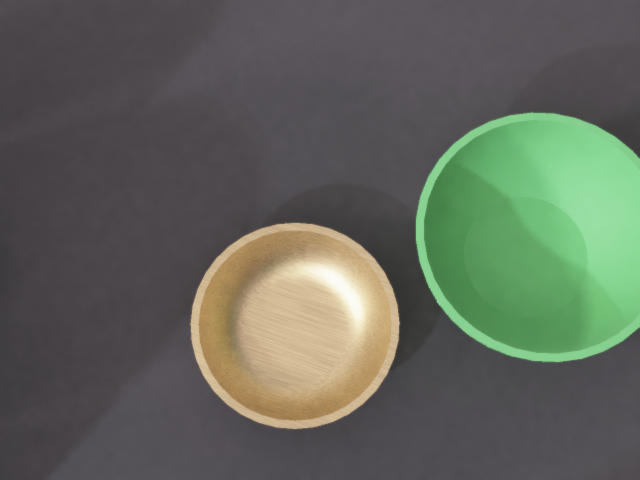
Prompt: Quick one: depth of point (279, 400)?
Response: 15.9 inches

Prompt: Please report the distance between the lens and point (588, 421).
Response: 16.3 inches

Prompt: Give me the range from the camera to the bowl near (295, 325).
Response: 16.4 inches

